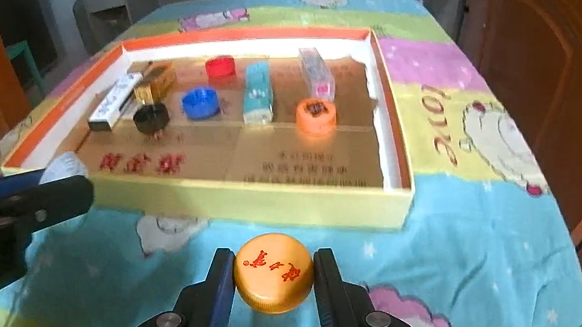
How wide should I open the fingers to get around the orange cap @ x=313, y=115, in inches?
1.1 inches
Estimate, in the real 3D scene, the distance from the cardboard tray @ x=378, y=206 to the yellow-orange cap @ x=272, y=270. Measure in inches.
2.9 inches
